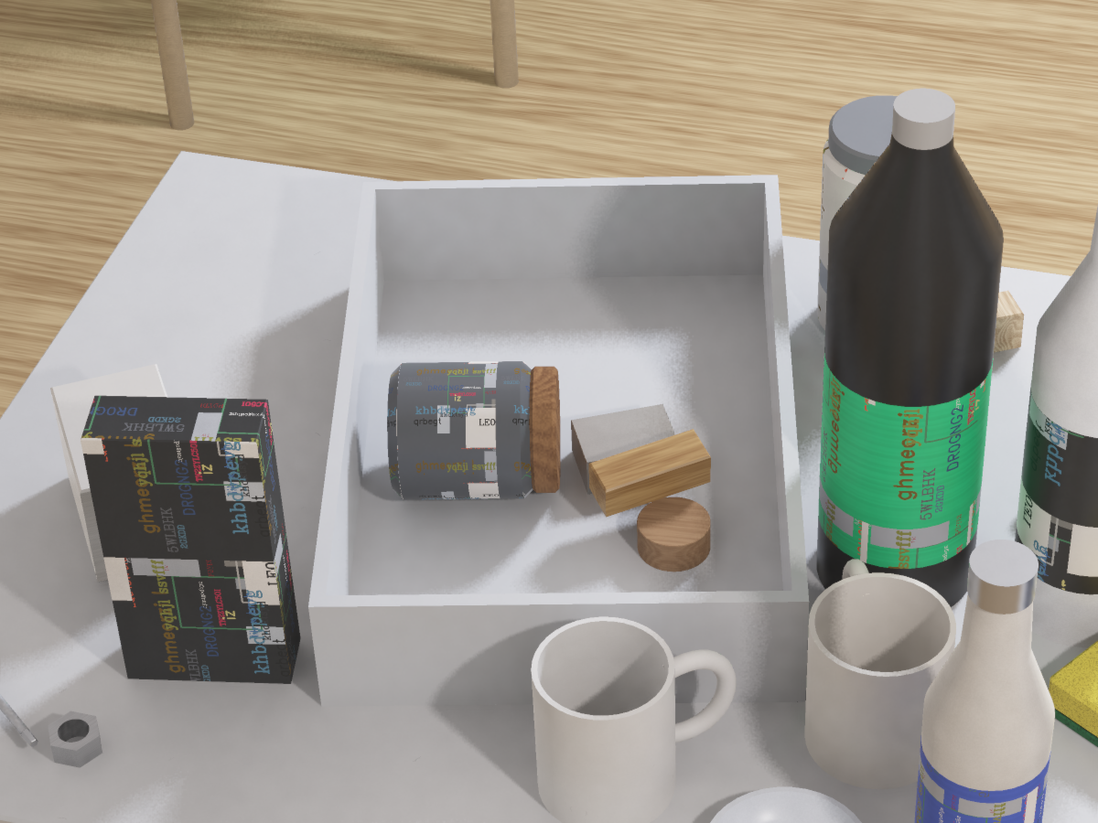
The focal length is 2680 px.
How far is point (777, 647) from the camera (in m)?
1.410
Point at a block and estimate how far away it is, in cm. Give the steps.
Location: (650, 473)
Opposite edges: (592, 492), (707, 453)
Apparent size = √((707 − 592)² + (492 − 453)²) = 121 px
Real size ≈ 6.9 cm
Distance from the camera = focal length × real size ÷ apparent size = 2680 × 6.9 ÷ 121 = 152.8 cm
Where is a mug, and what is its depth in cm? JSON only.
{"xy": [621, 746], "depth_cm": 132.9}
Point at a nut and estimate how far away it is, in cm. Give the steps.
Location: (69, 731)
Opposite edges: (70, 711), (79, 767)
Apparent size = √((79 − 70)² + (767 − 711)²) = 57 px
Real size ≈ 3.2 cm
Distance from the camera = focal length × real size ÷ apparent size = 2680 × 3.2 ÷ 57 = 150.5 cm
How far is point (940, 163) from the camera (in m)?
1.317
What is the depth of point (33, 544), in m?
1.553
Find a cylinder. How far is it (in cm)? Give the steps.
Location: (673, 534)
Opposite edges: (637, 534), (710, 534)
Apparent size = 710 − 637 = 73 px
Real size ≈ 4.1 cm
Distance from the camera = focal length × real size ÷ apparent size = 2680 × 4.1 ÷ 73 = 150.5 cm
